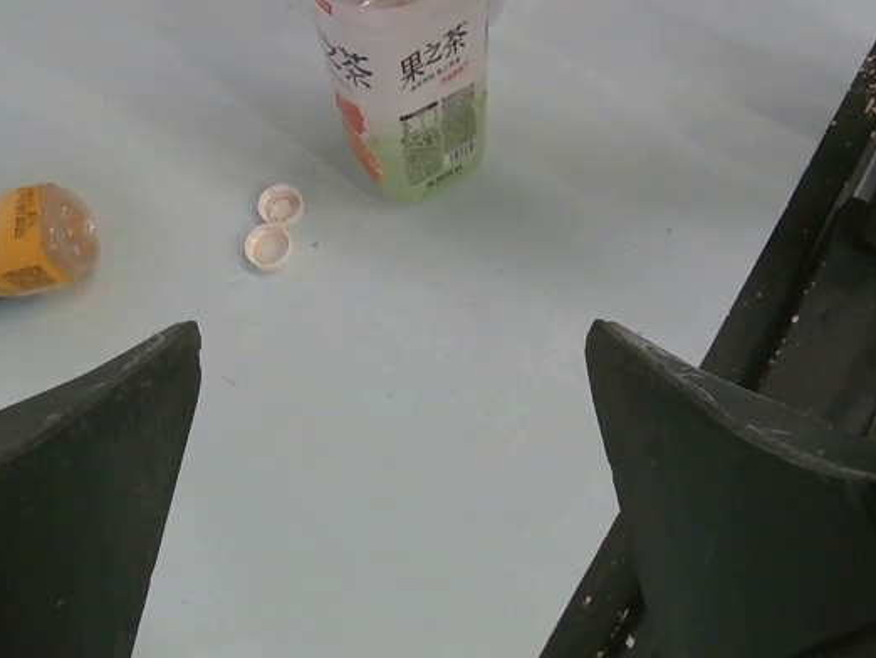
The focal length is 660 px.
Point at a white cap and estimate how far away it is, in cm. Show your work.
Pixel: (267, 247)
Edge pixels: (268, 224), (268, 271)
Size in the image = 271 − 224 = 47 px
True size ≈ 3.3 cm
Depth = focal length × true size ÷ size in the image = 660 × 3.3 ÷ 47 = 46.3 cm
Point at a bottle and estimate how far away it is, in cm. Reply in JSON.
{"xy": [24, 242], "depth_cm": 39.9}
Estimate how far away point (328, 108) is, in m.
0.490
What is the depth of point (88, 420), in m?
0.096
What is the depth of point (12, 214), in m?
0.407
